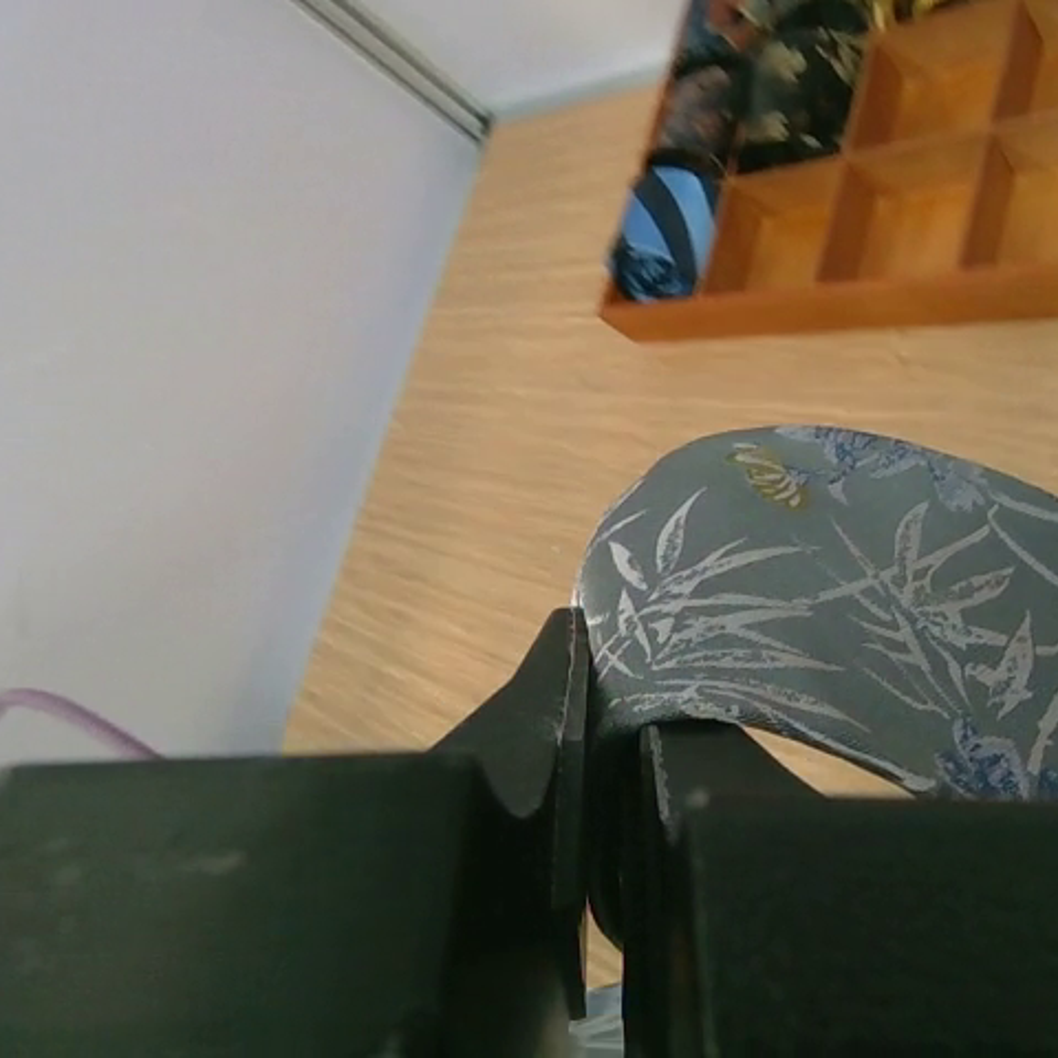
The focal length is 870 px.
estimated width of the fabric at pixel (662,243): 5.8 cm
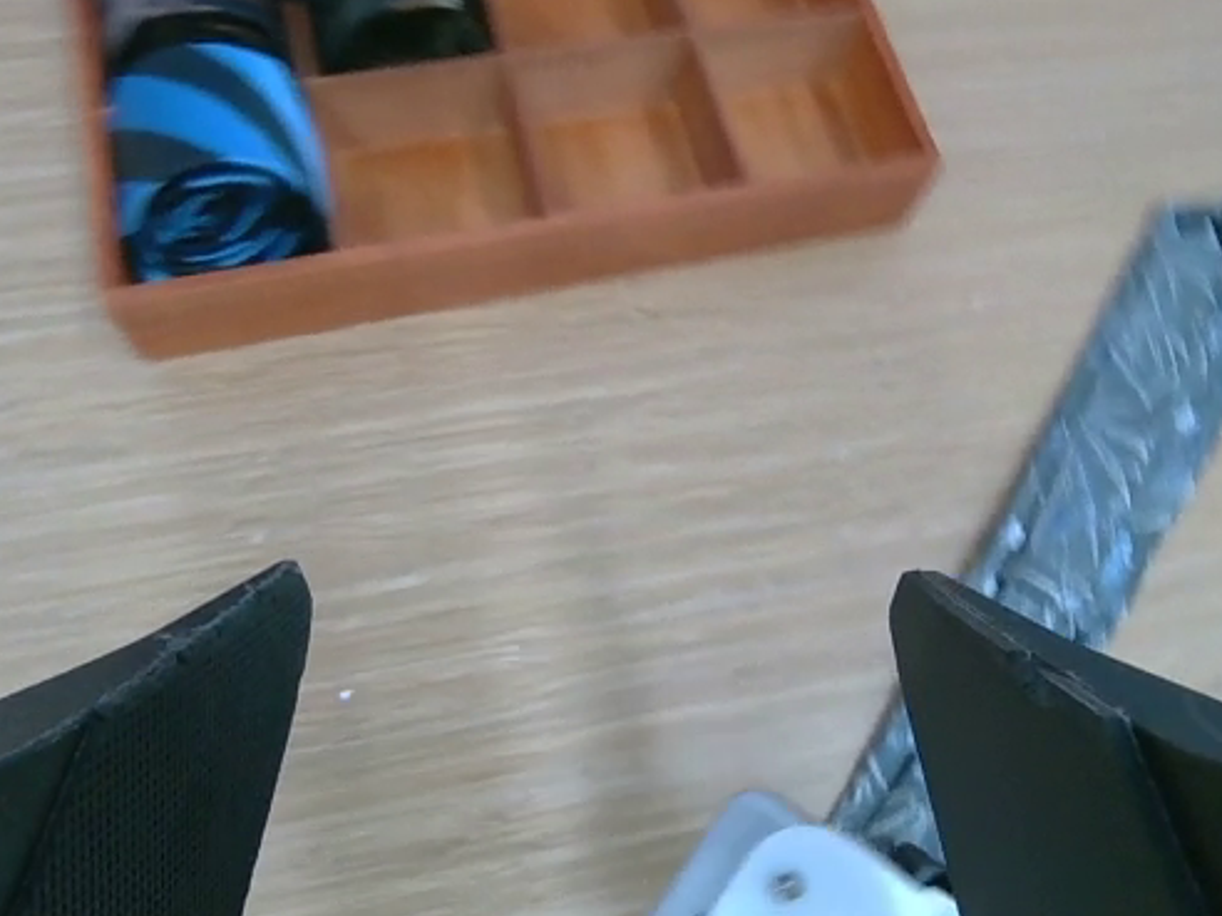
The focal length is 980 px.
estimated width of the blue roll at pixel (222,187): 7.3 cm
